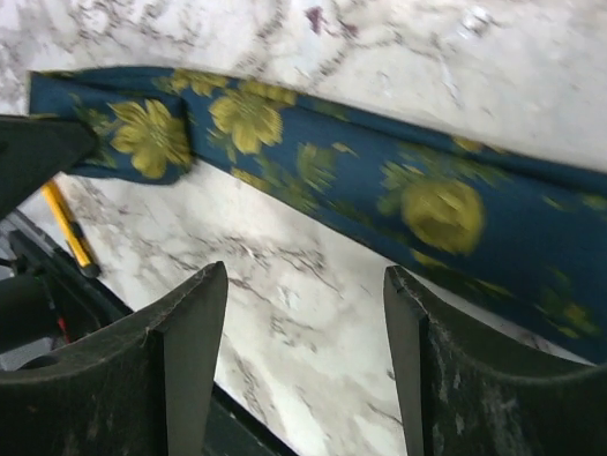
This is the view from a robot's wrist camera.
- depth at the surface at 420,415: 9.3cm
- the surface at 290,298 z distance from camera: 21.2cm
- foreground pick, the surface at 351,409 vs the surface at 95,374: The surface at 95,374
